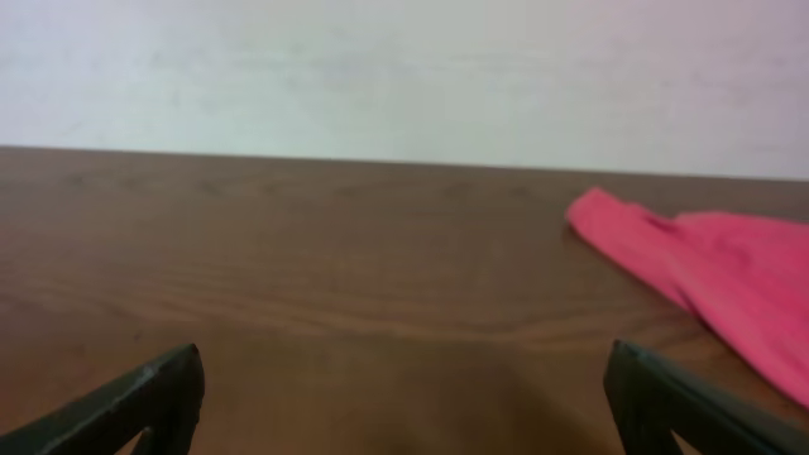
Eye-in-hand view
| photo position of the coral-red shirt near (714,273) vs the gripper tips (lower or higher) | Higher |
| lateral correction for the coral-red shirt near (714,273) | Right |
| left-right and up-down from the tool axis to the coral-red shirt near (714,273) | Right: 0.279 m, then down: 0.118 m |
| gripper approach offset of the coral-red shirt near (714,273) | 0.243 m |
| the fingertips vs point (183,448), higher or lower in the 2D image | Higher |
